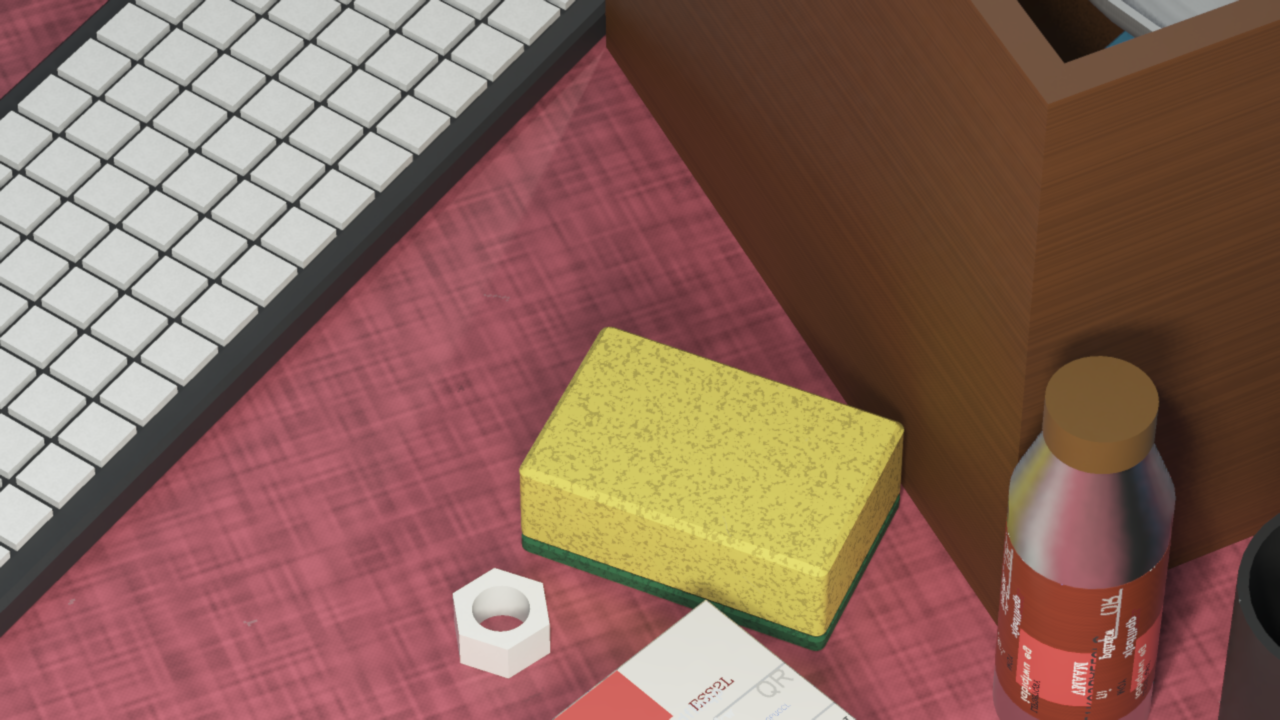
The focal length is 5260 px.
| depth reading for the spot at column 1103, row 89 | 4.4 feet |
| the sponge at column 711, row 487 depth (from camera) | 4.9 feet |
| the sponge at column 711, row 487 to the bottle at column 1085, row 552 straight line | 0.4 feet |
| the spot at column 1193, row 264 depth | 4.6 feet |
